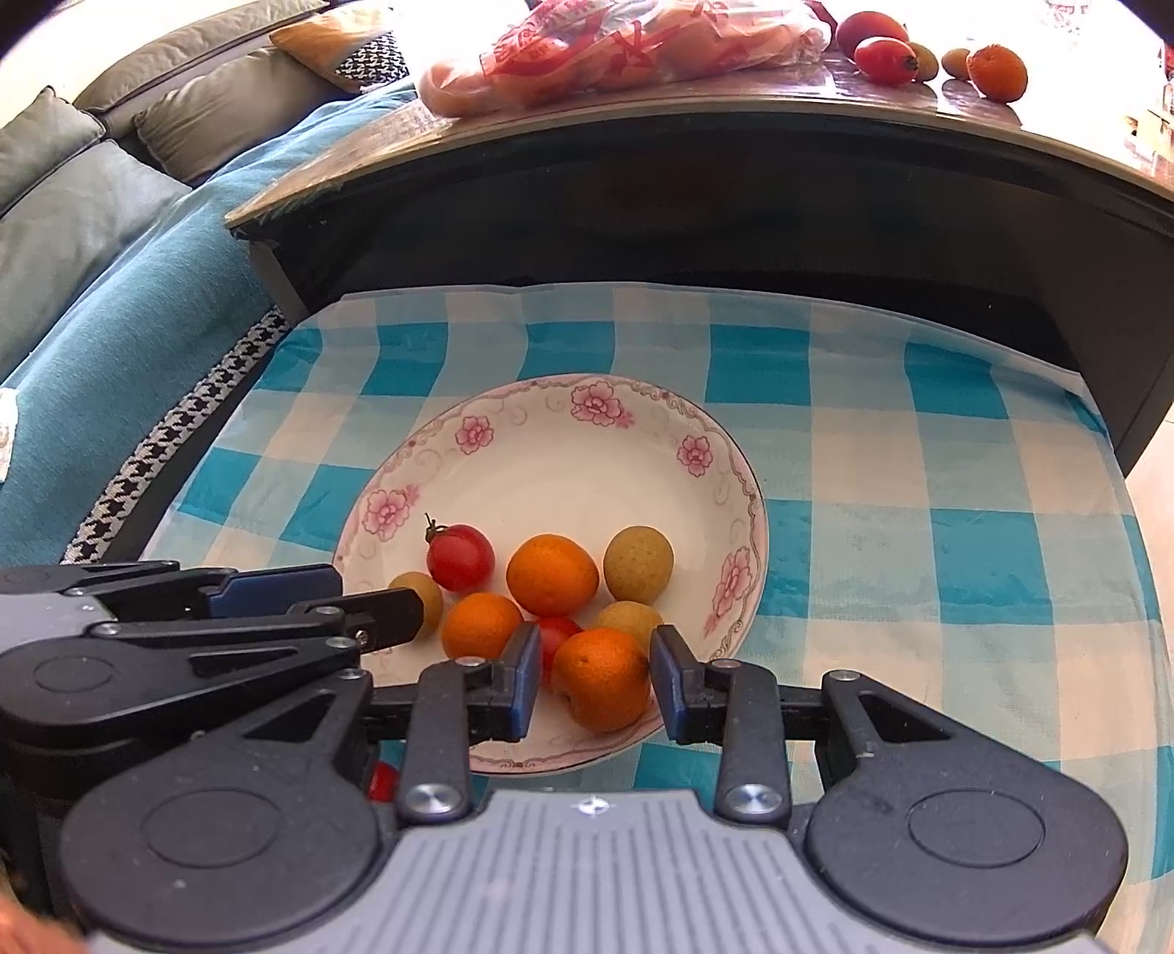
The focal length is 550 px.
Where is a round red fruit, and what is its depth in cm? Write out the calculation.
Pixel: (462, 561)
Edge pixels: (428, 551), (494, 566)
Span in pixels = √((494 − 428)² + (566 − 551)²) = 68 px
Actual span ≈ 2.9 cm
Distance = focal length × actual span ÷ span in pixels = 550 × 2.9 ÷ 68 = 23.5 cm
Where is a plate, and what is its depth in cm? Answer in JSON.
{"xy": [585, 459], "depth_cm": 25.6}
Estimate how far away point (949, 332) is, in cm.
22.9
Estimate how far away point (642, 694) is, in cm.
15.7
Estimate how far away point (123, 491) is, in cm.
26.3
